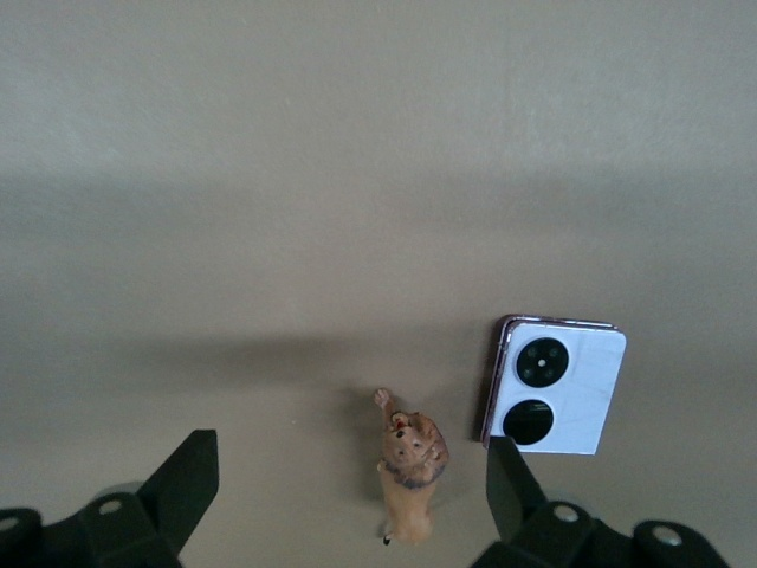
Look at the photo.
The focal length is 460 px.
**Question:** The phone near (556, 366): nearer than 20 cm to the end effector's fingertips? (Y/N)
**Answer:** Y

